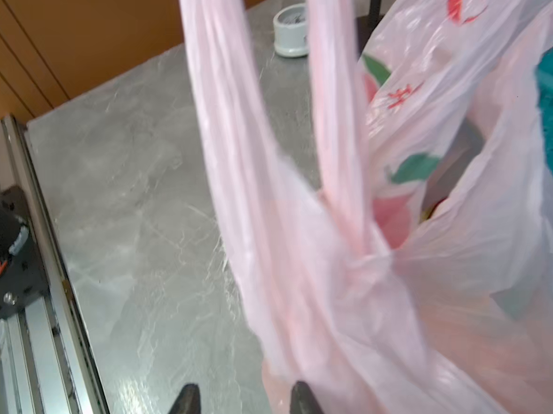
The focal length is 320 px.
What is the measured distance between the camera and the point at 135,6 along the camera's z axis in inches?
23.23

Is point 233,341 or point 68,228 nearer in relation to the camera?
point 233,341

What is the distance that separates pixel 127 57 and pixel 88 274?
46.7cm

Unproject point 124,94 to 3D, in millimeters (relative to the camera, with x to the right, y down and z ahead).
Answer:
(-275, -190, 551)

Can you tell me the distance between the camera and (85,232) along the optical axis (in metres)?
0.376

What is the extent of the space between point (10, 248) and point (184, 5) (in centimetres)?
41.2

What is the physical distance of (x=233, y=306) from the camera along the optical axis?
304mm

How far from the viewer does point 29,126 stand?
529mm

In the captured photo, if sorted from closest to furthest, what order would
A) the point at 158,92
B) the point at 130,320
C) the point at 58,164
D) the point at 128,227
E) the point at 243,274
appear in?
the point at 243,274 < the point at 130,320 < the point at 128,227 < the point at 58,164 < the point at 158,92

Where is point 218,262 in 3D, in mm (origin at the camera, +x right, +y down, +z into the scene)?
(-64, 56, 334)

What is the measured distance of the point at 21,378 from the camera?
0.278 meters

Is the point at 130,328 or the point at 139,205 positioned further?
the point at 139,205

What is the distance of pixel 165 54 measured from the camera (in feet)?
2.027

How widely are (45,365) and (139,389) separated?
107 mm

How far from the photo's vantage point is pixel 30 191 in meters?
0.435

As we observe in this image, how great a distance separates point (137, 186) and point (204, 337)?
0.224 meters

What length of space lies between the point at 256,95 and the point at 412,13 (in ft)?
0.534

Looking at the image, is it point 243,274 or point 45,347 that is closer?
point 243,274

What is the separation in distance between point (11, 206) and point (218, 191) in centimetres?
47.5

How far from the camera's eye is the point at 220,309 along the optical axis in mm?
304

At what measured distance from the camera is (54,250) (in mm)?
369

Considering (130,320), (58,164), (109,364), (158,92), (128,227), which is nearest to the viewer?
(109,364)

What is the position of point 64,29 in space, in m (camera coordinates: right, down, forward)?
(-0.382, -0.298, 0.541)
